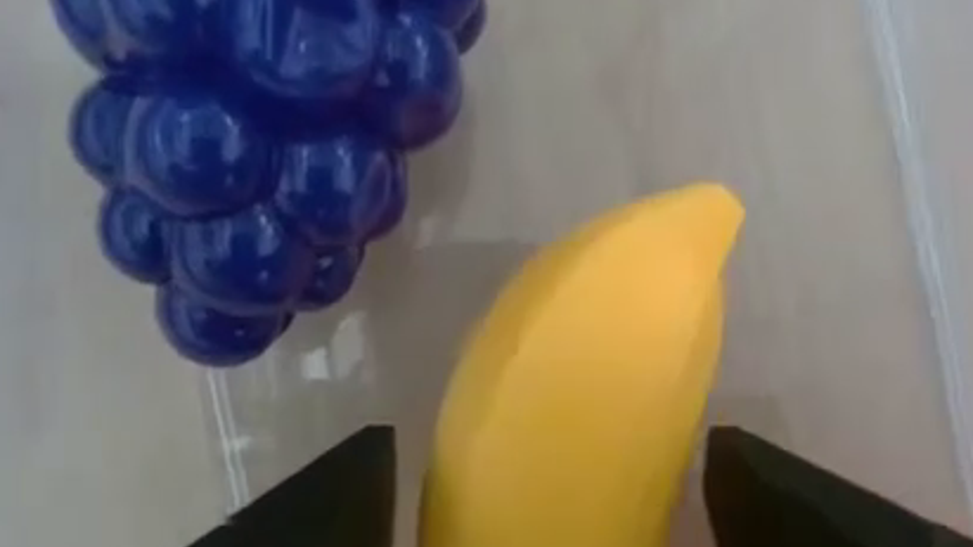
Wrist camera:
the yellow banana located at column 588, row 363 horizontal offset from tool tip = right: 2mm
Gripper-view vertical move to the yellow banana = up
